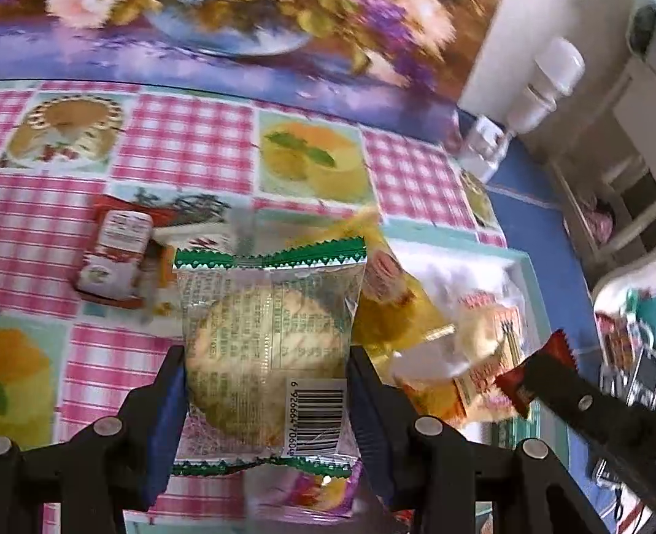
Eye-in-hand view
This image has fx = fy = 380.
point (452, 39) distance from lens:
35.4 cm
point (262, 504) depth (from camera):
18.4 cm
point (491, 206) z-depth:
43.9 cm
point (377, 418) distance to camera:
8.5 cm
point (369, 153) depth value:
39.5 cm
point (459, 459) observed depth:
7.0 cm
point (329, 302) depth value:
11.9 cm
